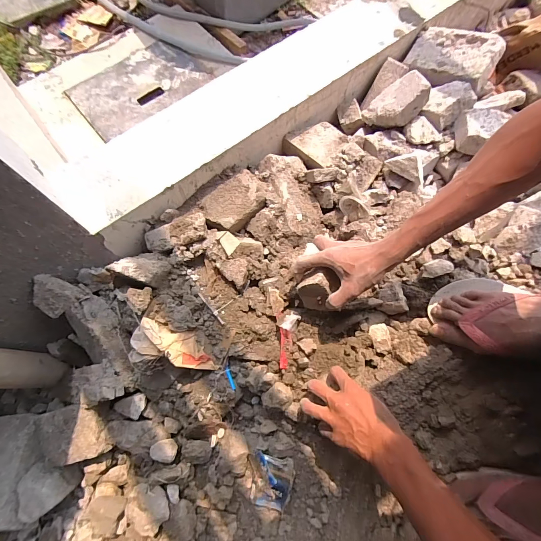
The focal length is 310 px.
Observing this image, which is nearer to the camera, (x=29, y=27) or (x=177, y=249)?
(x=177, y=249)

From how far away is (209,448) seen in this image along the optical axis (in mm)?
550

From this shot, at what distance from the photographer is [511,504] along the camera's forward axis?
397 mm

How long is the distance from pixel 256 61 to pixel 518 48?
0.616 metres

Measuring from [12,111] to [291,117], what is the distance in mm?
553

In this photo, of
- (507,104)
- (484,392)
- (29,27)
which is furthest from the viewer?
(29,27)

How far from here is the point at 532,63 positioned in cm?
72.9

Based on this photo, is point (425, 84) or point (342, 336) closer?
point (342, 336)

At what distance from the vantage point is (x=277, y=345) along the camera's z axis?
54.9 cm

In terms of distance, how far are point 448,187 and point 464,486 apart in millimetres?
428

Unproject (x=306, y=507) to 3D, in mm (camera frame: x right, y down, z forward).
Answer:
(62, 411, 527)

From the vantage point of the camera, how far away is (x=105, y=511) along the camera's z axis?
1.785 ft

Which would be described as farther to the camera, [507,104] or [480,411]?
[507,104]

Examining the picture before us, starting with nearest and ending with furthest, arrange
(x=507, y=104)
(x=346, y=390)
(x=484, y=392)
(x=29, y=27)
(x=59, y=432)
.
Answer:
1. (x=346, y=390)
2. (x=484, y=392)
3. (x=59, y=432)
4. (x=507, y=104)
5. (x=29, y=27)

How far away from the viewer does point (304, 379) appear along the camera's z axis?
0.526 metres

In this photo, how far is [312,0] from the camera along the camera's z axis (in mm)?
1112

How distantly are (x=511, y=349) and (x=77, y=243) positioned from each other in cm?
69.2

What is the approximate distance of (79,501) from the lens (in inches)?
24.34

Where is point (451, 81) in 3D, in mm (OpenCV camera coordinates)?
(392, -408, 671)

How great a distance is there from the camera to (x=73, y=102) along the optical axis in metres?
0.854

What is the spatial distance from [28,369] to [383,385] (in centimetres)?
66.2

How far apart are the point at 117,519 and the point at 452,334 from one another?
660 millimetres

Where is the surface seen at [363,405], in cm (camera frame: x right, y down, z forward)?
(12.7, 18.4, 41.6)
